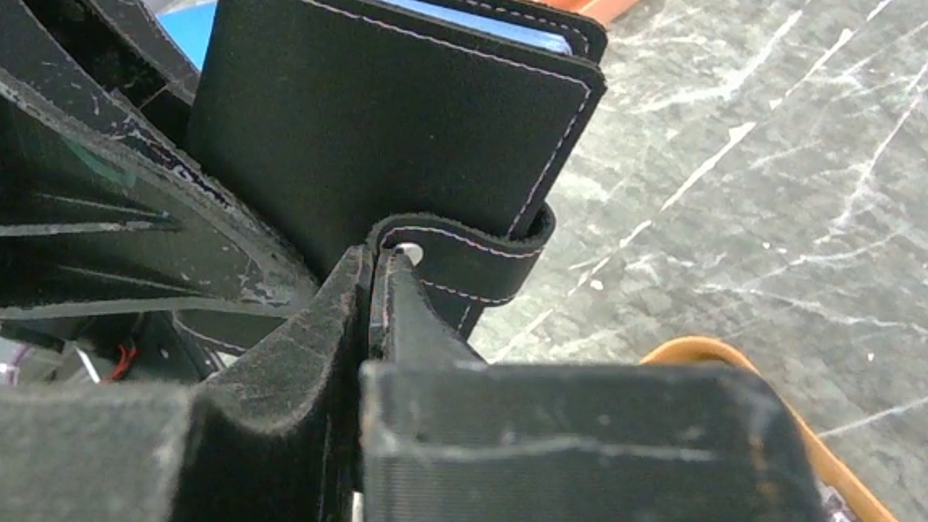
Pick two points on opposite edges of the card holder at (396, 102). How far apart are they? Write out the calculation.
Real size ≈ 7.3 cm
Edges: (200, 80), (551, 184)
Apparent size = √((551 − 200)² + (184 − 80)²) = 366 px
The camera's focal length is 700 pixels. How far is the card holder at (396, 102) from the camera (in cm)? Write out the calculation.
Distance = focal length × real size / apparent size = 700 × 7.3 / 366 = 14.0 cm
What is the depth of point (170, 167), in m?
0.141
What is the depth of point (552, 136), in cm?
13.5
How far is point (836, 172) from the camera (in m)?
0.506
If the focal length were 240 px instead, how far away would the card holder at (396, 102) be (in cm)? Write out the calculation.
Distance = focal length × real size / apparent size = 240 × 7.3 / 366 = 4.8 cm
